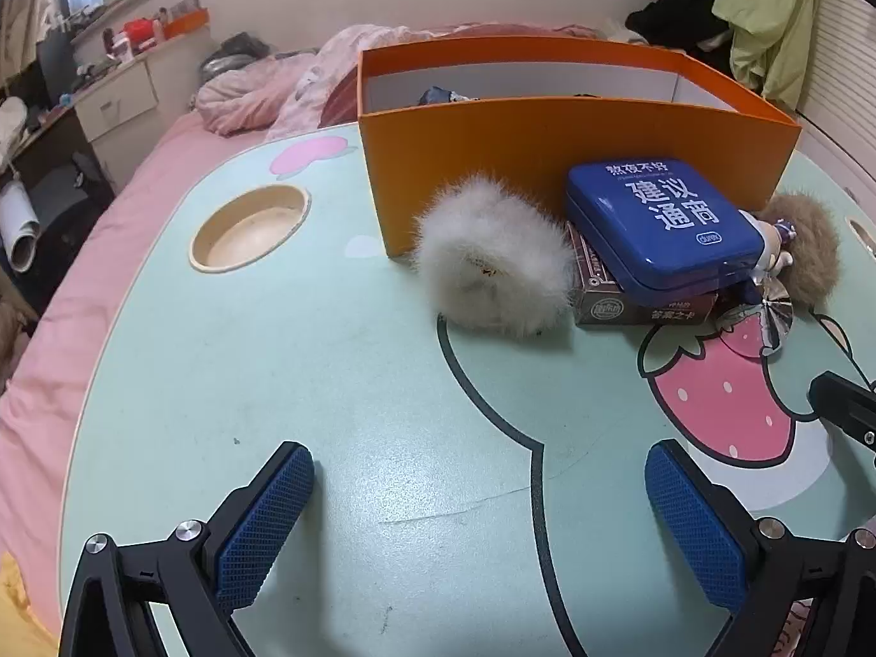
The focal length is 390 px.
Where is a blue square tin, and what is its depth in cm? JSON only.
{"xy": [669, 237], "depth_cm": 11.5}
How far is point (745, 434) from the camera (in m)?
0.115
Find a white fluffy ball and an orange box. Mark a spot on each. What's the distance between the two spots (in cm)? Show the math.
White fluffy ball: pixel (496, 265), depth ≈ 11.4 cm
Orange box: pixel (559, 127), depth ≈ 13.1 cm
Difference in the image plane ≈ 6.2 cm
Depth difference = 13.1 - 11.4 = 1.7 cm
Straight-line distance = √(difference in the image plane² + depth difference²) = √(6.2² + 1.7²) = 6.4 cm
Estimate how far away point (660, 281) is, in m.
0.112
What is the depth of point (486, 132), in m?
0.127
